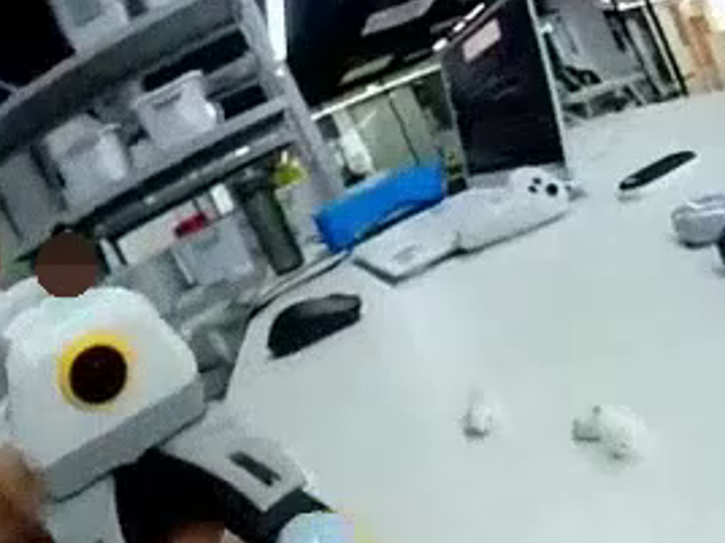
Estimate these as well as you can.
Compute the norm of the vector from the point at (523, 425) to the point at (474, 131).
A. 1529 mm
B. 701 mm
B.

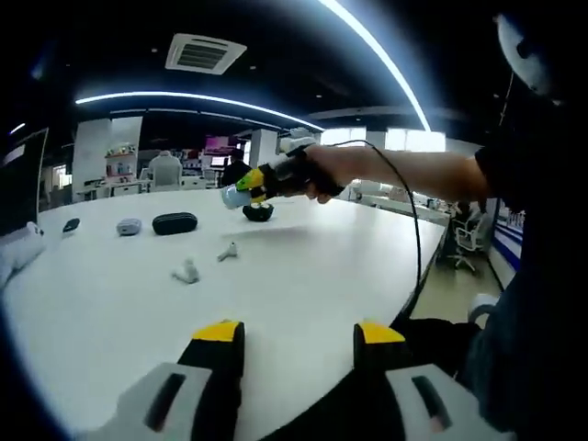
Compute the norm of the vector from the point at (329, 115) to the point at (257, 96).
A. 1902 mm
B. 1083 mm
A.

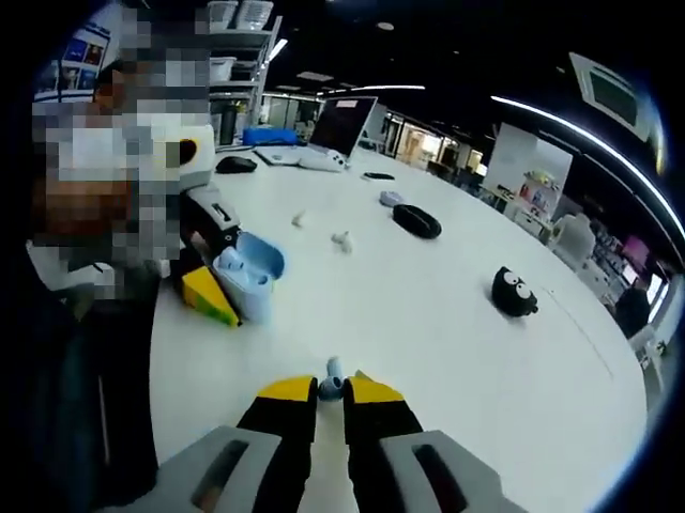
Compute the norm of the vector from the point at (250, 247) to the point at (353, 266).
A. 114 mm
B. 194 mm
A.

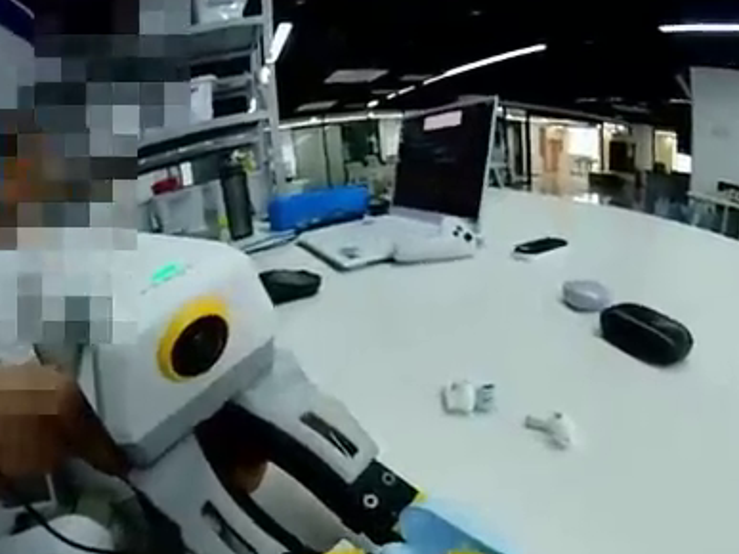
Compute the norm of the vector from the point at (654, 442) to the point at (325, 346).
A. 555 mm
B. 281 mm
B.

